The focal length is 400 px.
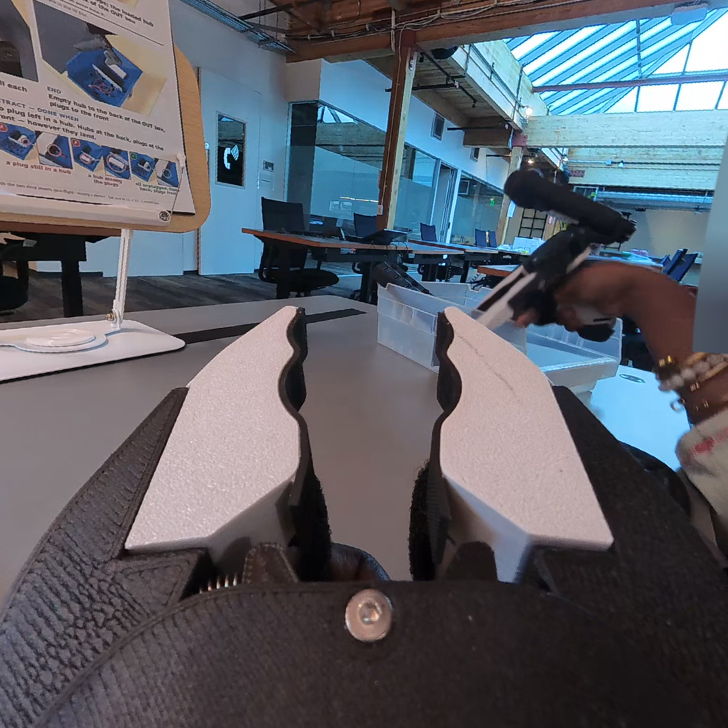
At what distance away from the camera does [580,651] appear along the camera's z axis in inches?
1.88

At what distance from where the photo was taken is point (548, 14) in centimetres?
348.3

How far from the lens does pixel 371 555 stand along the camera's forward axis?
0.225m

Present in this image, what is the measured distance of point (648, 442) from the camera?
0.415m

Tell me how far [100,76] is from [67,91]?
0.143 feet

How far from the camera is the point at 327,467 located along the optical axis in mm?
306

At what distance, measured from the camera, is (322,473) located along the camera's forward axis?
0.297 m

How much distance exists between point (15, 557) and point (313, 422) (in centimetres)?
21.0

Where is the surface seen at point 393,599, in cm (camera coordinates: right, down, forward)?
(0.4, 3.0, 5.3)

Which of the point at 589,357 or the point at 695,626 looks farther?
the point at 589,357

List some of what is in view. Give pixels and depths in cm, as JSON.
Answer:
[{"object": "white stand", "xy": [41, 343], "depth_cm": 44.8}, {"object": "bare grey counter", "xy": [52, 457], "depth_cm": 28.1}]

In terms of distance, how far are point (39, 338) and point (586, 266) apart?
59.1 cm

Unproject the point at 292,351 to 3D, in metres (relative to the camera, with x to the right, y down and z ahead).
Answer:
(-0.018, -0.003, 0.104)

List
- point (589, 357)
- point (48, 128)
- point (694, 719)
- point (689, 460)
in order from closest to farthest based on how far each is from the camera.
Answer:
point (694, 719) < point (689, 460) < point (48, 128) < point (589, 357)

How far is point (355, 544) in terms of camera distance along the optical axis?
236 millimetres

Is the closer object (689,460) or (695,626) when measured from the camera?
(695,626)

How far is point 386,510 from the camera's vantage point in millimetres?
268

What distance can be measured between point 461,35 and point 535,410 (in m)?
5.243
